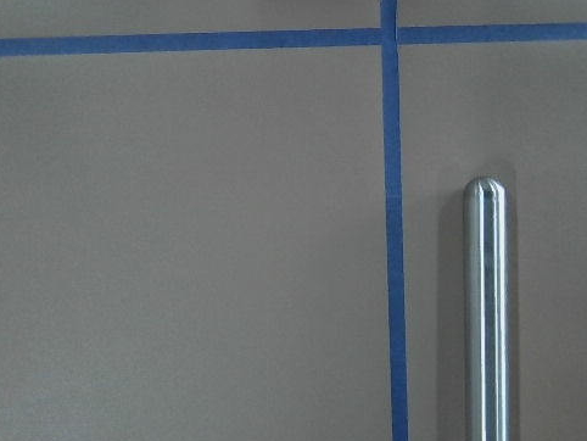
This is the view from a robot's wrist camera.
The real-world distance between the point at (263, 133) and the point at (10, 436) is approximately 9.3 in.
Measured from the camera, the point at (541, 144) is 13.0 in away.
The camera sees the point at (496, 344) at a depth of 12.8 in.
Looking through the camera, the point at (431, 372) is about 13.4 in away.
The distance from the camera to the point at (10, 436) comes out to 13.8 in.
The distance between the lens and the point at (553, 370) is 13.4 in.
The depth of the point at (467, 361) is 13.1 in.
